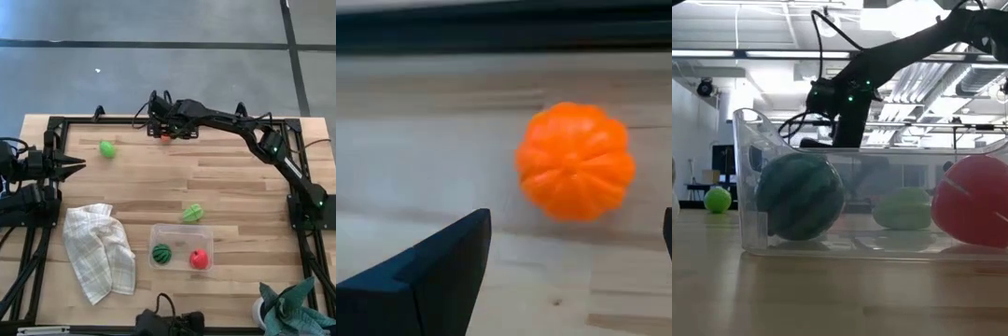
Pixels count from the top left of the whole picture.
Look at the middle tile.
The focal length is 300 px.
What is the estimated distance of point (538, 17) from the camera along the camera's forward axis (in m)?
0.143

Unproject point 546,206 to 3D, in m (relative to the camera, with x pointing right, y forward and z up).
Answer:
(0.018, 0.126, -0.016)

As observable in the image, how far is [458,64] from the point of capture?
0.175 metres

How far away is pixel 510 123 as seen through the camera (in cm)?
16.5

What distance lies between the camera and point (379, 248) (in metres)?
0.196

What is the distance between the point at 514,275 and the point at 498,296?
0.051ft

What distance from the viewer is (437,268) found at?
70 mm

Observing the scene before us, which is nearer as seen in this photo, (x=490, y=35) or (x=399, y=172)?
(x=490, y=35)

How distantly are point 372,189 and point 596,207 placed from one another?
14.0 cm

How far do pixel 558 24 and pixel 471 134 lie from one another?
7.2 cm

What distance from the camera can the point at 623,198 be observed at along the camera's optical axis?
145 mm

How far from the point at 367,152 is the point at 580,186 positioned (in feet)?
0.456

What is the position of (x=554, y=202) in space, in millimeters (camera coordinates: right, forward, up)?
(21, 123, -14)

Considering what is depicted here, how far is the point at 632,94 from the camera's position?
0.142 metres

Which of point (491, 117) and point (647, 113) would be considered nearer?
point (647, 113)

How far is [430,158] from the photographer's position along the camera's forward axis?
182 millimetres

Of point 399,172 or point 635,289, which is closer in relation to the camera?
point 635,289
